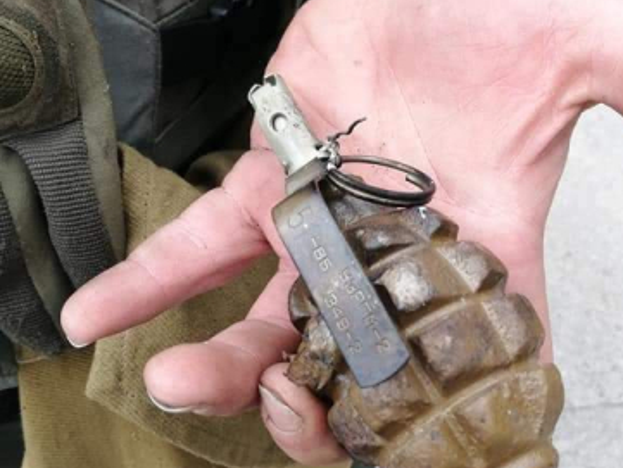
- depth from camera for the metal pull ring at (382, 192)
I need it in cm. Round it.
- ~44 centimeters
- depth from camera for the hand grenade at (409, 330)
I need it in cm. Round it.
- ~42 centimeters
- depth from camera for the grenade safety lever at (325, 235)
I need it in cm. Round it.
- ~42 centimeters
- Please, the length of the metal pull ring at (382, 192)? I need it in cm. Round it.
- ~3 centimeters
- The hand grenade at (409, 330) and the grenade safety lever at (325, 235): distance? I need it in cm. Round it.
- ~3 centimeters
